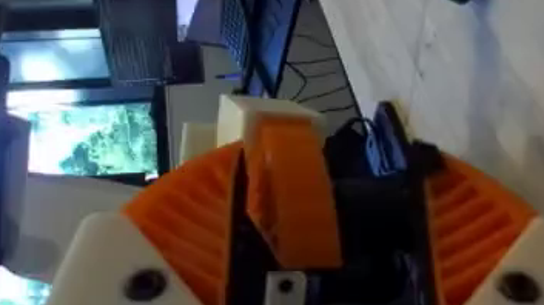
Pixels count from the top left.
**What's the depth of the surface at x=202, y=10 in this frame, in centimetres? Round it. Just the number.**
190

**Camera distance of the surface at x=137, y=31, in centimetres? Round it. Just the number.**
210

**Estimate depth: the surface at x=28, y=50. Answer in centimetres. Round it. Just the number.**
356

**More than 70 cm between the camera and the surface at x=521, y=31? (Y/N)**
N

